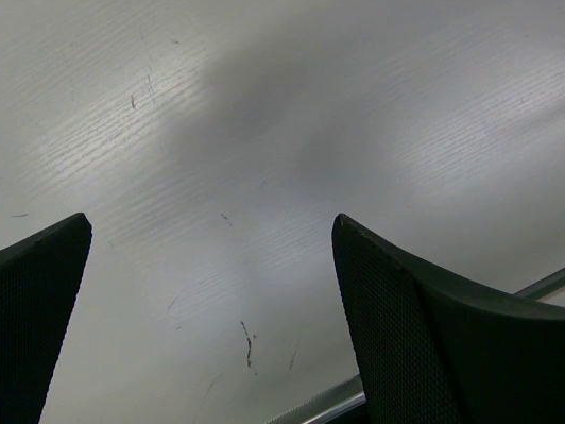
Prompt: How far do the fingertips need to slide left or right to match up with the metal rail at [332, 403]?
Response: 3.7 inches to the right, approximately.

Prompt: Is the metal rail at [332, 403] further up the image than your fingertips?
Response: No.

